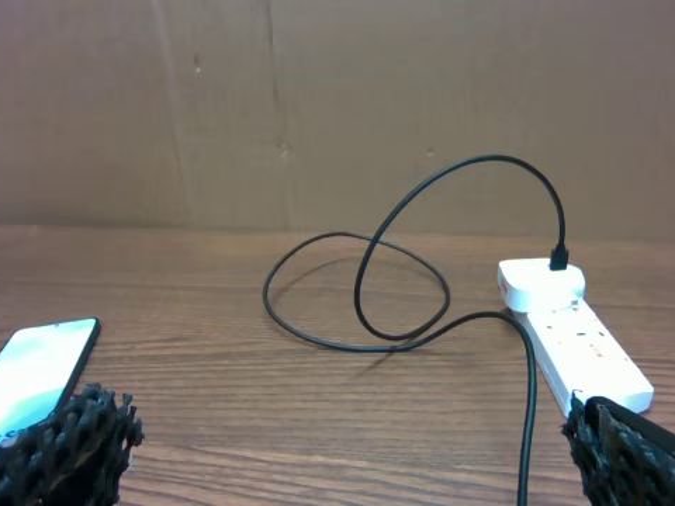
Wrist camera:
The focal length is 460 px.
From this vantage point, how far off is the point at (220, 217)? 66.8 cm
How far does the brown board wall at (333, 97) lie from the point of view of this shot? 56.7 cm
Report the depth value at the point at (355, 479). 28.7 cm
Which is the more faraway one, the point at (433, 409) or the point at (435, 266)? the point at (435, 266)
